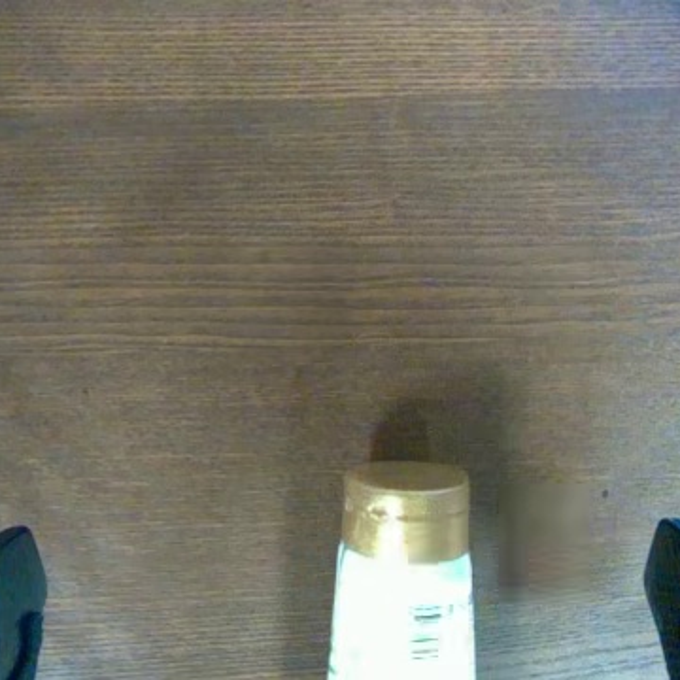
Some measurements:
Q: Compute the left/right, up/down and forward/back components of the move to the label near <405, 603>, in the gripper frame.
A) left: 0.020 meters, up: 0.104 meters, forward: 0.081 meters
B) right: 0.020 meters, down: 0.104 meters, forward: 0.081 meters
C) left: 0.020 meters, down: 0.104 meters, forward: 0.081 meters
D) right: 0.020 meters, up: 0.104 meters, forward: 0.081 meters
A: B)
